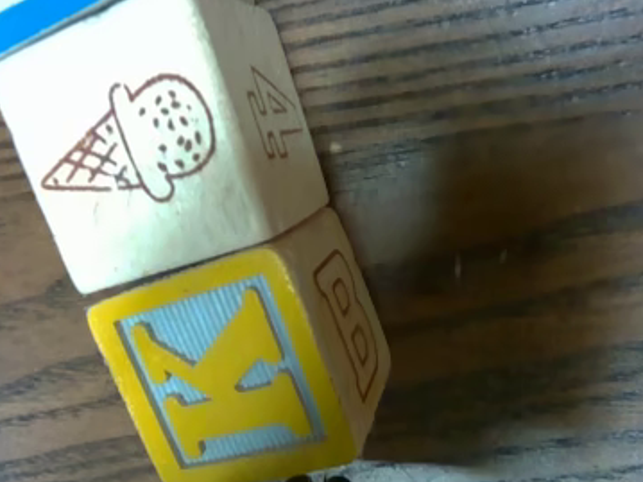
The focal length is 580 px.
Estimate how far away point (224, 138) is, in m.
0.069
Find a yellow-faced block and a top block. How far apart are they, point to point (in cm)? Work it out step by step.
Yellow-faced block: pixel (242, 344), depth ~ 7.6 cm
Top block: pixel (0, 9), depth ~ 6.9 cm
Gap in the image plane ~ 5.0 cm
Depth gap = 7.6 - 6.9 = 0.7 cm
Straight-line distance = sqrt(gap in the image plane**2 + depth gap**2) = sqrt(5.0**2 + 0.7**2) = 5.0 cm
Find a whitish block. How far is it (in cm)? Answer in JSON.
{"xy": [151, 103], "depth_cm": 6.9}
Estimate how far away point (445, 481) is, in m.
0.107
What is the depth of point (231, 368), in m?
0.077
